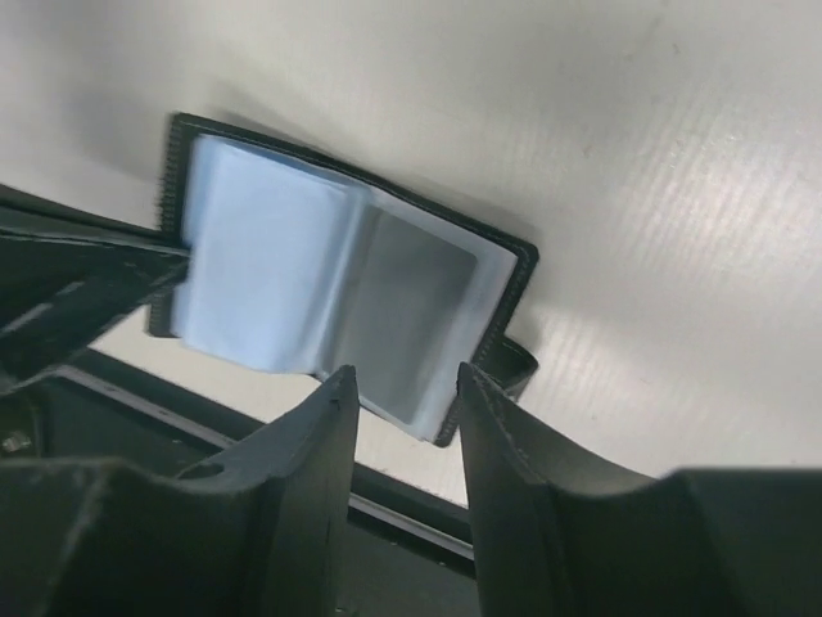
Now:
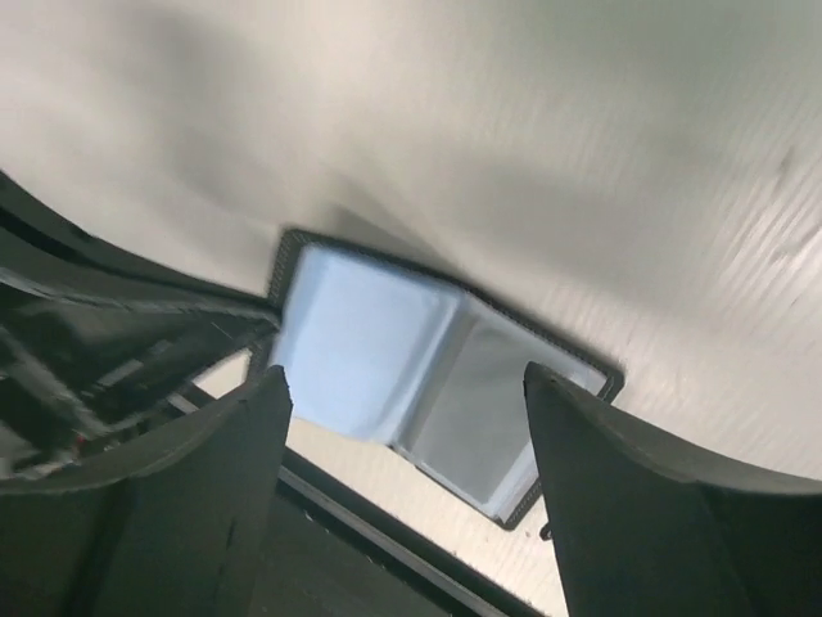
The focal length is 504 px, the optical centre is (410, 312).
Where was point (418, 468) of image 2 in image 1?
hidden
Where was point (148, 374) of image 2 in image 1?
moved
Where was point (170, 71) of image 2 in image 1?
out of view
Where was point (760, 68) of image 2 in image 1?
out of view
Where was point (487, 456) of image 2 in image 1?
[408, 363]
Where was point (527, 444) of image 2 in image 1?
[447, 342]
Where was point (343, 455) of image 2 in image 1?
[260, 394]
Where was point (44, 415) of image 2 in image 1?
moved
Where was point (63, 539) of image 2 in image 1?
on the gripper
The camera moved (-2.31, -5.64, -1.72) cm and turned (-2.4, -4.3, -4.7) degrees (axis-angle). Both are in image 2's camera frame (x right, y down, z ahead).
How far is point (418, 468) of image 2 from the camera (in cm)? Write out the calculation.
In image 1: hidden, so can't triangulate
Depth by eye ≈ 26.8 cm
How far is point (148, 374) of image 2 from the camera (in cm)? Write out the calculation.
In image 1: it moved, so can't triangulate
Depth by eye ≈ 20.2 cm
